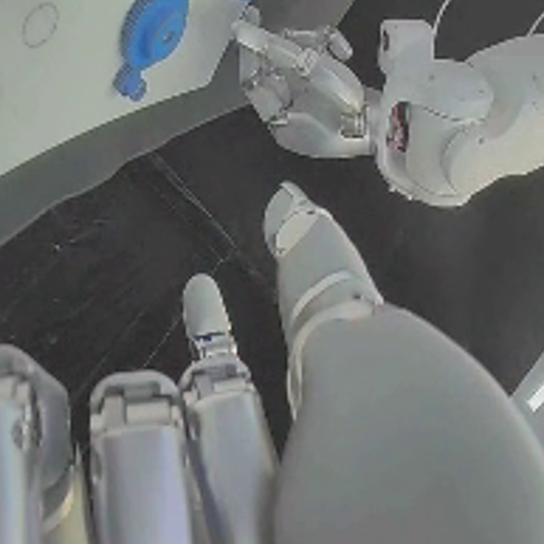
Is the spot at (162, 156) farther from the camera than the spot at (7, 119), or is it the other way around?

the spot at (162, 156)

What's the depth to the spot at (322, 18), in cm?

63.1 cm

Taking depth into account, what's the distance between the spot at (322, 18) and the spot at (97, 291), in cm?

61.2 cm

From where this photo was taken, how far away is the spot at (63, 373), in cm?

68.6 cm

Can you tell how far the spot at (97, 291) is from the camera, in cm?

76.8 cm

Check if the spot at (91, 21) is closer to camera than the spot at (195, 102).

yes

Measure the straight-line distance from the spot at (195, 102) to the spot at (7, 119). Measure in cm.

27.5 cm

